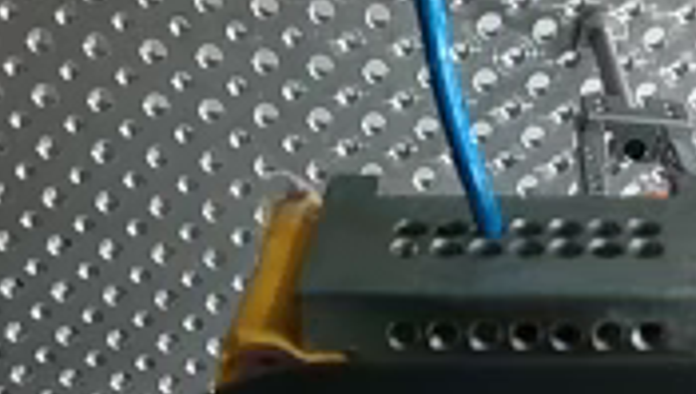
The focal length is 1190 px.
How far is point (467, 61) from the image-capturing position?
43.7 cm

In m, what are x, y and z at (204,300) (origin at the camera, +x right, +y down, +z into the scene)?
(-0.057, 0.042, 0.488)

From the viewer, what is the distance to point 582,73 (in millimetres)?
434

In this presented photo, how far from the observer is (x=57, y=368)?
507 mm

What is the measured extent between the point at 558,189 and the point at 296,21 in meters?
0.116

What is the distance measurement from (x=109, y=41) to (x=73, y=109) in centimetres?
3.0

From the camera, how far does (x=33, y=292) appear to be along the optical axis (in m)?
0.494

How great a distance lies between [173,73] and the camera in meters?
0.452

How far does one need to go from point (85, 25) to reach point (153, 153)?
52 millimetres

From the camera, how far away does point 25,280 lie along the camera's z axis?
19.38 inches

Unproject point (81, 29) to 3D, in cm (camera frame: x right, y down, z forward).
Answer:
(-9.4, -5.9, 45.0)

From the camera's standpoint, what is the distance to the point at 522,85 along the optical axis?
1.438 ft

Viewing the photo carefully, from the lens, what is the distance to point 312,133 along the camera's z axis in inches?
17.90

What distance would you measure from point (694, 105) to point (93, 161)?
227mm

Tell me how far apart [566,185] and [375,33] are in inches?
3.61

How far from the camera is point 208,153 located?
1.520ft

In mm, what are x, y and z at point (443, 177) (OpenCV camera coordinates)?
(36, -8, 455)

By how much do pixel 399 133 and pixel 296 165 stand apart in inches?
1.65
